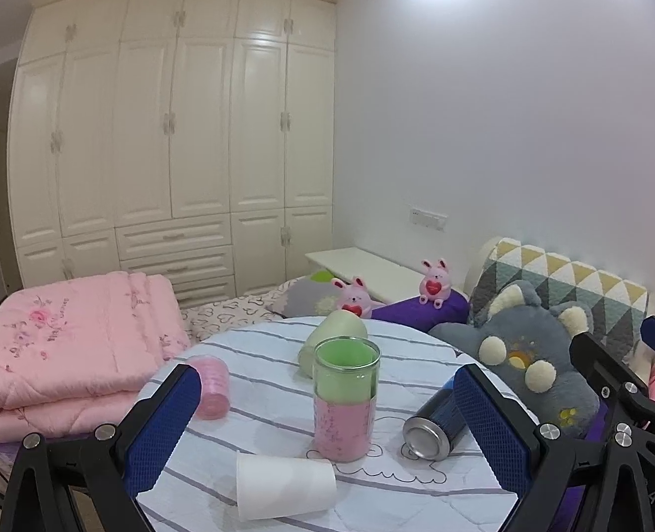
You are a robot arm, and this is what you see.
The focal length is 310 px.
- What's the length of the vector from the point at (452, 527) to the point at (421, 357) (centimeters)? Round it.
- I'd say 31 cm.
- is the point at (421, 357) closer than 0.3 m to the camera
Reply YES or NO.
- NO
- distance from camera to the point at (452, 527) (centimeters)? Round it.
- The depth is 19 cm.
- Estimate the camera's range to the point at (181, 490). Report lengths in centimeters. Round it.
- 23 cm or so.
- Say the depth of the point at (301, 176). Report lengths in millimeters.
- It's roughly 2134 mm from the lens.
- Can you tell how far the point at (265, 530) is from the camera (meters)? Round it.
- Approximately 0.20 m.
